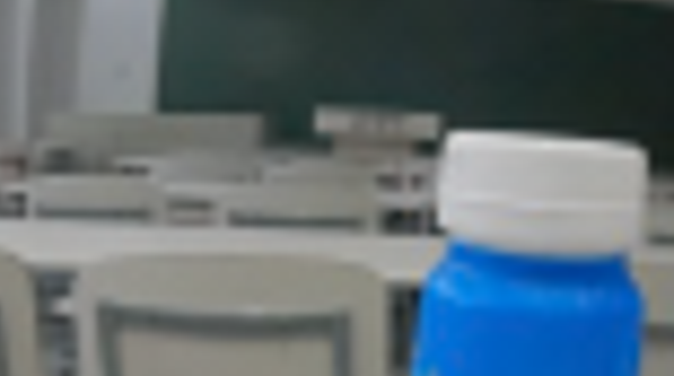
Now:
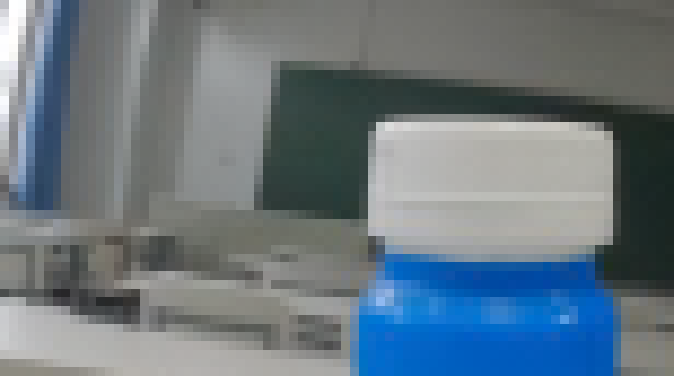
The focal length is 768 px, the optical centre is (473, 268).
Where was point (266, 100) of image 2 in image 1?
[158, 8]
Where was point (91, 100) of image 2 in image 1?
out of view
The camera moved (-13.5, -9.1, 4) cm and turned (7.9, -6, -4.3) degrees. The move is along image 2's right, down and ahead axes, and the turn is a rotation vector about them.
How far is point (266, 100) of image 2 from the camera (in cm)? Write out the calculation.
Same point in image 1: (158, 8)
Lens distortion: too large to triangulate
Depth by eye ≈ 622.5 cm
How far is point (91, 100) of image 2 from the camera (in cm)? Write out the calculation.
Same point in image 1: out of view, so can't triangulate
Depth by eye ≈ 582.5 cm
